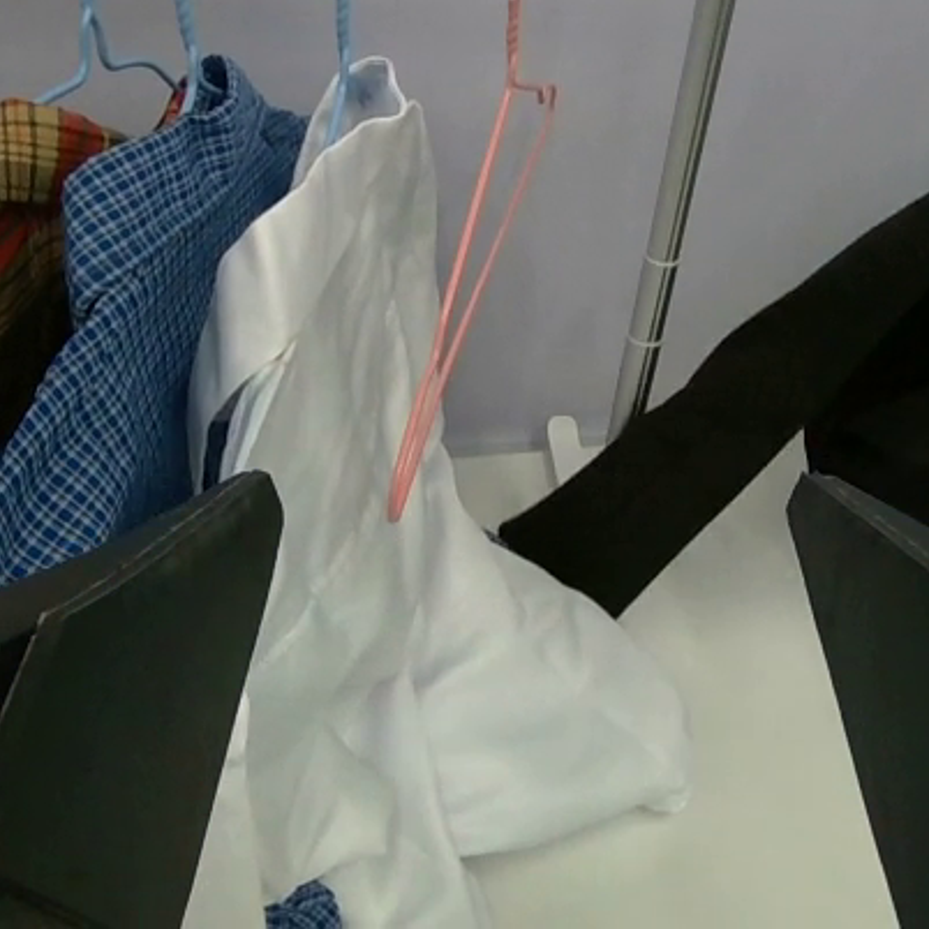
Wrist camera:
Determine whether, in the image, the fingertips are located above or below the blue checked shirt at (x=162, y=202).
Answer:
below
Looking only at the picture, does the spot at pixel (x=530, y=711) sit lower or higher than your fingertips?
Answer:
lower
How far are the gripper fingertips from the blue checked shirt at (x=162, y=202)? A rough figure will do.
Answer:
259mm
